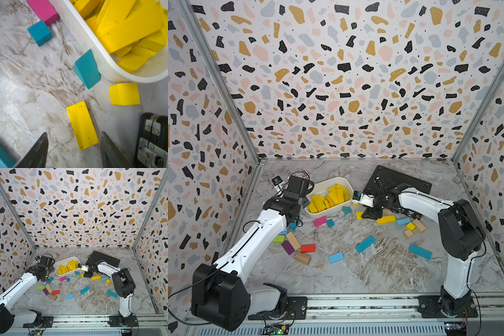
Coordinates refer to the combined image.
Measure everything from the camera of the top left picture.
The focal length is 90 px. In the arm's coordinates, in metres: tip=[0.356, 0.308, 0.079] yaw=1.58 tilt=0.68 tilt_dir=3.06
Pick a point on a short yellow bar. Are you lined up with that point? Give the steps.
Short yellow bar: pixel (81, 125)
Where the gripper would land if it went straight down: (72, 127)
Error right in the picture ≈ 0.014 m
Error up in the picture ≈ 0.003 m
Picture right, in the arm's axes = (cos(yaw), sin(yaw)) = (cos(1.58), sin(1.58)) = (-0.009, 1.000)
Picture up, in the arm's axes = (-sin(yaw), cos(yaw)) = (-1.000, -0.009)
Move = error right × picture right + error up × picture up = 0.014 × (-0.009, 1.000) + 0.003 × (-1.000, -0.009) = (-0.003, 0.014) m
Target = tip + move = (0.356, 0.308) + (-0.003, 0.014) = (0.353, 0.322) m
Length of the move = √((-0.003)² + 0.014²) = 0.014 m
Lined up (within 0.02 m)? 0.014 < 0.02, so yes
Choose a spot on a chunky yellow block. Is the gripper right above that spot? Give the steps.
Chunky yellow block: pixel (124, 93)
Where the gripper would land if it went straight down: (72, 127)
Error right in the picture ≈ 0.072 m
Error up in the picture ≈ 0.045 m
Picture right, in the arm's axes = (cos(yaw), sin(yaw)) = (cos(1.58), sin(1.58)) = (-0.009, 1.000)
Picture up, in the arm's axes = (-sin(yaw), cos(yaw)) = (-1.000, -0.009)
Move = error right × picture right + error up × picture up = 0.072 × (-0.009, 1.000) + 0.045 × (-1.000, -0.009) = (-0.046, 0.072) m
Target = tip + move = (0.356, 0.308) + (-0.046, 0.072) = (0.310, 0.380) m
Length of the move = √((-0.046)² + 0.072²) = 0.085 m
Lined up (within 0.02 m)? 0.085 ≥ 0.02, so no
